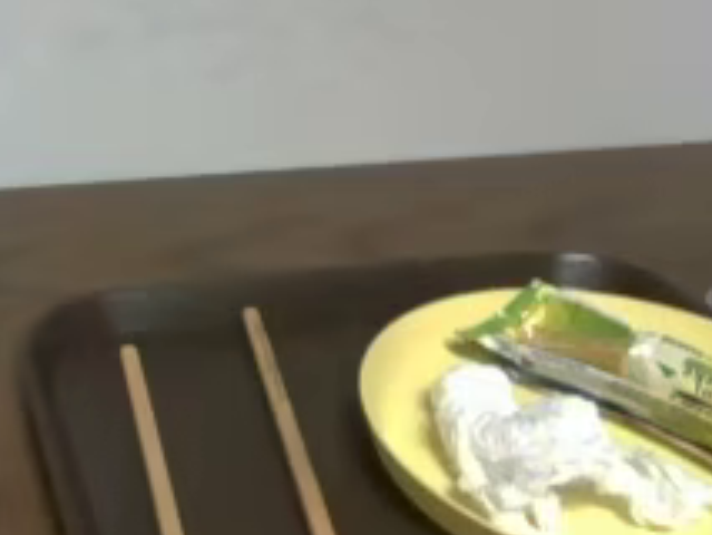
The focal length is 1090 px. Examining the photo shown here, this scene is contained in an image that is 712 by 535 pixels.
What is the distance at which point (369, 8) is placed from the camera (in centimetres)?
63.6

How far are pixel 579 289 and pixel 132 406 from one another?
0.746ft

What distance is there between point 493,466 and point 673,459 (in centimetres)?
7.7

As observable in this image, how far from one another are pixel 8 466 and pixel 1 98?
0.273 metres

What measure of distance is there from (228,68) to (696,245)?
0.858 feet

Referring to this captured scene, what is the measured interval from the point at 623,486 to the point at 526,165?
324 millimetres

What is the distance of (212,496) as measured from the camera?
37.1 cm

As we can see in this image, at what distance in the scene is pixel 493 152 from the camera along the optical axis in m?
0.706

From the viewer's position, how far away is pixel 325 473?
1.286 ft

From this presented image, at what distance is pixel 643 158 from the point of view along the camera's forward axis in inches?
28.28

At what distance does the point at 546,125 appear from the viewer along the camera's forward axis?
0.712 metres

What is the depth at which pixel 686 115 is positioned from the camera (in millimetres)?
746

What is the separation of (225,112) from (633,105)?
25.8 centimetres

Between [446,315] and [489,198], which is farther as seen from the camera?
[489,198]

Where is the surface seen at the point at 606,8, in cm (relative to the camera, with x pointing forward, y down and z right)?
(69.2, -14.7, 13.7)

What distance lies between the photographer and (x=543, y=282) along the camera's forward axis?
1.634 ft

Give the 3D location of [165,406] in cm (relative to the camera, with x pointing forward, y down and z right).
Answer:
(41.6, 5.4, -7.4)

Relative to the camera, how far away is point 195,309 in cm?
48.2

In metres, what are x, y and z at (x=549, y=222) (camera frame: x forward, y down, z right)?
(0.619, -0.022, 0.097)

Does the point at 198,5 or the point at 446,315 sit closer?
the point at 446,315

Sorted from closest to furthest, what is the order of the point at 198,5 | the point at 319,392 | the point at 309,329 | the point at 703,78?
the point at 319,392
the point at 309,329
the point at 198,5
the point at 703,78

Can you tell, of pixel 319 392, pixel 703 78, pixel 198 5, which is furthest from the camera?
pixel 703 78
